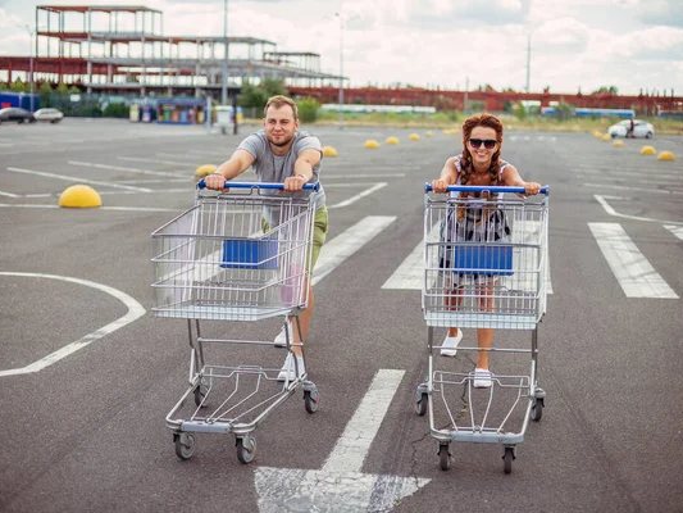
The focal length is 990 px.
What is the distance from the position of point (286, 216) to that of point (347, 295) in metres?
3.56

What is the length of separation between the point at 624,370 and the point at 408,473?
8.71 feet

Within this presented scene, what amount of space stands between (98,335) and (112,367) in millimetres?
1032

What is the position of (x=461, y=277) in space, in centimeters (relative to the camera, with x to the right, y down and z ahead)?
(71, 12, 587)

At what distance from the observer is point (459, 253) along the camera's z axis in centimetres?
565

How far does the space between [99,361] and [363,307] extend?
2.78m

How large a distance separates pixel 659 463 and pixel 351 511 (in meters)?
1.68

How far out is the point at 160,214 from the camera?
15816 millimetres

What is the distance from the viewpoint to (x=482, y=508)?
4391mm

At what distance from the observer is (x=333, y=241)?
43.3ft

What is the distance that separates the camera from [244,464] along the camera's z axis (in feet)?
16.2

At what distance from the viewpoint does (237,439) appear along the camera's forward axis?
4.91 m

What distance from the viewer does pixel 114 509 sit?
430cm

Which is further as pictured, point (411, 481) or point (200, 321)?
point (200, 321)

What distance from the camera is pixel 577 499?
4516 mm

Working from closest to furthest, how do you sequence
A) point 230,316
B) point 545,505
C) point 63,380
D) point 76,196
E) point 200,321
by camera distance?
point 545,505 → point 230,316 → point 63,380 → point 200,321 → point 76,196

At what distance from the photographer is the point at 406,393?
247 inches

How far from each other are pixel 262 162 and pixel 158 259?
139 centimetres

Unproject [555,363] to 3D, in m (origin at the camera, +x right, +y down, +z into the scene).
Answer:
(1.52, 0.76, 7.07)

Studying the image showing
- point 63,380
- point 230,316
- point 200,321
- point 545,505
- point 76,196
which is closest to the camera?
point 545,505

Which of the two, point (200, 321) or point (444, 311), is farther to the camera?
point (200, 321)

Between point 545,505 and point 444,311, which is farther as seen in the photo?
point 444,311

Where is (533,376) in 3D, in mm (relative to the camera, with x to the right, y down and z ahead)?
(1056, 658, 5461)
